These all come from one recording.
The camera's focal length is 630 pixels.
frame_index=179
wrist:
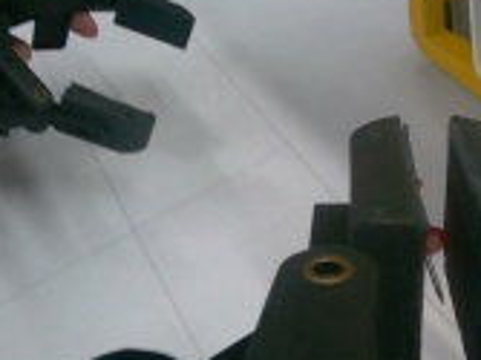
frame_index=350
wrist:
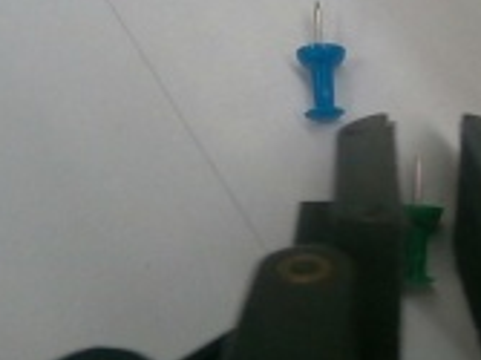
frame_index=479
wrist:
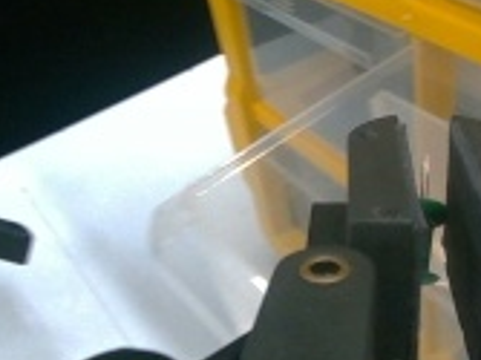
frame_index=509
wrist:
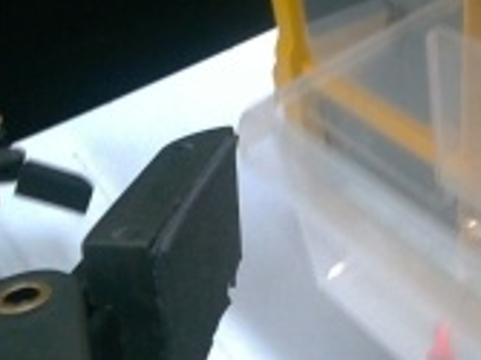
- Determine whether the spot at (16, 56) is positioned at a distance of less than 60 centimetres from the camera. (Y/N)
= N
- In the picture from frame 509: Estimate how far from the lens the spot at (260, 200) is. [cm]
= 44.5
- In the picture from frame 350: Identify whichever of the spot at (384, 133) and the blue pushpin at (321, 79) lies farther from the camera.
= blue pushpin at (321, 79)
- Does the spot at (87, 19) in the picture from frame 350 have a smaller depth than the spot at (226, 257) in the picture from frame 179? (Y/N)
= Y
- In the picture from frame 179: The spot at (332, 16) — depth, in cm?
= 42.5
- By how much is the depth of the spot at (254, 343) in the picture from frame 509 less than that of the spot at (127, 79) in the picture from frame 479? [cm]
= 91.4
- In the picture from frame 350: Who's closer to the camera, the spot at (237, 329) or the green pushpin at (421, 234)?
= spot at (237, 329)
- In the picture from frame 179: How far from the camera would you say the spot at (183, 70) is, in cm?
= 42.3
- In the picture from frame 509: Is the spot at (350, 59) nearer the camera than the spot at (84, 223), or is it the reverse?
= spot at (350, 59)
